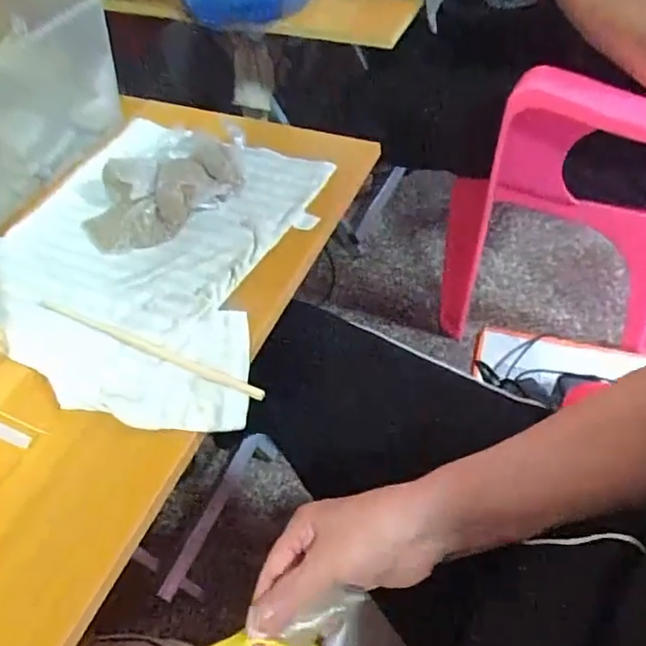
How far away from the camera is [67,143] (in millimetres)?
613

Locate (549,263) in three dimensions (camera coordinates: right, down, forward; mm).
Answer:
(442, -117, 1132)

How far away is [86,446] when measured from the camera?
433 mm

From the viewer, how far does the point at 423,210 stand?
3.980 feet

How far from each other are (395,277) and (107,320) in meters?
0.75

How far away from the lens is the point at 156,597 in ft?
2.49

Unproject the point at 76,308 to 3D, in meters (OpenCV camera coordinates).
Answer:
(-0.214, -0.013, 0.503)

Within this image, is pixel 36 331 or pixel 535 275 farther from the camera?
pixel 535 275

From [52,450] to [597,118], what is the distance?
24.43 inches

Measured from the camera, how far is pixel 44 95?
0.59 m

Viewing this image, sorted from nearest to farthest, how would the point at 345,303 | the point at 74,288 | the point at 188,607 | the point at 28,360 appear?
the point at 28,360
the point at 74,288
the point at 188,607
the point at 345,303

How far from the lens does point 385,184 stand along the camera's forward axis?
3.846 ft

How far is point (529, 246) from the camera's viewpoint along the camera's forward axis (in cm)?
116.4

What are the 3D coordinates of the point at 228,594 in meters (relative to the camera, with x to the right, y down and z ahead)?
(-0.131, 0.376, 0.803)

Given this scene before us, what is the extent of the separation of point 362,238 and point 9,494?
0.87 m

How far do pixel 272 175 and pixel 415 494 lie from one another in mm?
360

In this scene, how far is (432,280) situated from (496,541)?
0.84 meters

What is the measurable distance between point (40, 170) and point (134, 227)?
0.488 feet

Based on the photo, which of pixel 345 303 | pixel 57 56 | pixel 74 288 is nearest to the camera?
pixel 74 288

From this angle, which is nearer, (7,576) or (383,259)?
(7,576)

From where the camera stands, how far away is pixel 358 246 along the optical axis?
1171 millimetres

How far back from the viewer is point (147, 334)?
474mm
